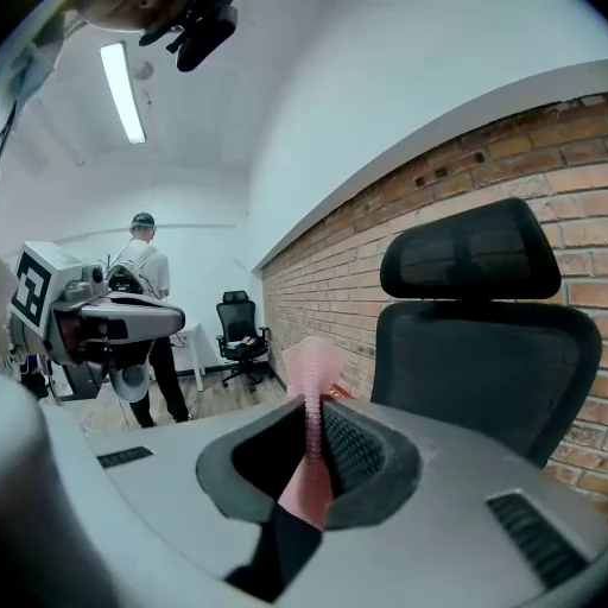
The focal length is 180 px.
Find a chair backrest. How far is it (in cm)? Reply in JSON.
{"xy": [236, 309], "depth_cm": 240.7}
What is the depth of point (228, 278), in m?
2.496
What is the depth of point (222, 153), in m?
2.067
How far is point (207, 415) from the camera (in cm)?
143.8
